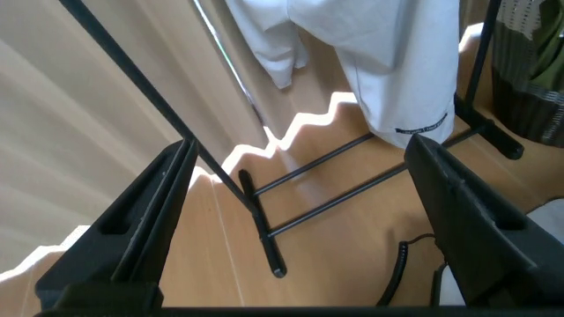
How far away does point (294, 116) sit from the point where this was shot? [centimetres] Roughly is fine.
Around 104 centimetres.
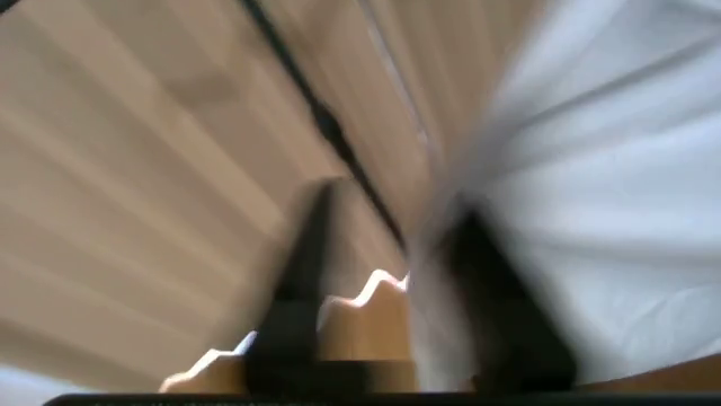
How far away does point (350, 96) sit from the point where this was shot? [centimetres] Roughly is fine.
Around 72 centimetres.
